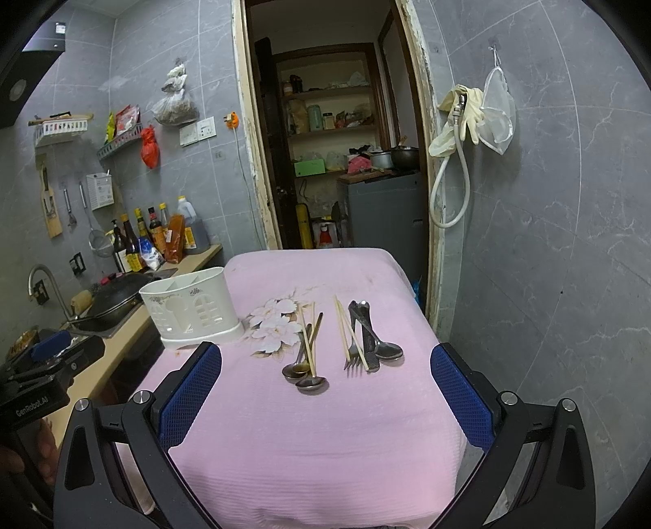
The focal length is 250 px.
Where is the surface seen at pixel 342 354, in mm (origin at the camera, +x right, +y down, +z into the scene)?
(30, 126, 368)

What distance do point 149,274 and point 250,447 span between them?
83.9cm

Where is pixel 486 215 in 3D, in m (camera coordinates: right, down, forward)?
(0.597, -0.205, 0.759)

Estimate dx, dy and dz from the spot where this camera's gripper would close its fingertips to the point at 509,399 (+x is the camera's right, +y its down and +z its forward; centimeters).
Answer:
(6.1, 0.6, -7.2)

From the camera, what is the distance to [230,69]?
710 millimetres

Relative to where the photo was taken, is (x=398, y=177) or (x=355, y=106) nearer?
(x=398, y=177)

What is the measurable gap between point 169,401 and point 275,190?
1147 mm

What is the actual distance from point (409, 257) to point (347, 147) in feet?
4.031

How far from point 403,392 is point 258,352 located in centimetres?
23.8

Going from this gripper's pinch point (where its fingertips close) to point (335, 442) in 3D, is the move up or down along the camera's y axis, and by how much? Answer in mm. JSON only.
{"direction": "down", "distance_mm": 155}

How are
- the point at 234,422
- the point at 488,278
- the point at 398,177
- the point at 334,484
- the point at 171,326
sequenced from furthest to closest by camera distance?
the point at 398,177, the point at 488,278, the point at 171,326, the point at 234,422, the point at 334,484

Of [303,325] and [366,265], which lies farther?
[366,265]

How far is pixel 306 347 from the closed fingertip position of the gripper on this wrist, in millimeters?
283

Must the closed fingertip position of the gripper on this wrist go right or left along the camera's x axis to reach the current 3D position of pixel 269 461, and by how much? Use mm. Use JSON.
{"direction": "left", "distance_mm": 60}

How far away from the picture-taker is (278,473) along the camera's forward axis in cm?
20.2

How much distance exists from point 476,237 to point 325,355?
0.819 m

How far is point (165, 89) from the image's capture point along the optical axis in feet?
2.126

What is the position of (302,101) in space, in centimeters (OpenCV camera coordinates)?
(-18.5, -152.6, 185.8)

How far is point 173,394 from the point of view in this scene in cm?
6.7

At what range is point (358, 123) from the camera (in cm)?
191.7

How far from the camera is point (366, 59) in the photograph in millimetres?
1572

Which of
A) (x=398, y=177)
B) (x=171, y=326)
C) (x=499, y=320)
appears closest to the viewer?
(x=171, y=326)

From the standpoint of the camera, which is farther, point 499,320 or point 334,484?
point 499,320

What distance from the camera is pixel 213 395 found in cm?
31.3

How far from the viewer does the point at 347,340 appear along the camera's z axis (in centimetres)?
39.6

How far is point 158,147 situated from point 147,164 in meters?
0.091

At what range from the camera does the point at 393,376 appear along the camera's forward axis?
30.8 cm
